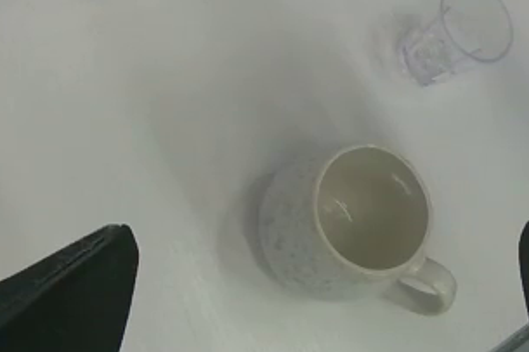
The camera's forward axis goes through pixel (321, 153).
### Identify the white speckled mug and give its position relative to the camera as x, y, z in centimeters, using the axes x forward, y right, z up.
44.3, 1.5, -4.2

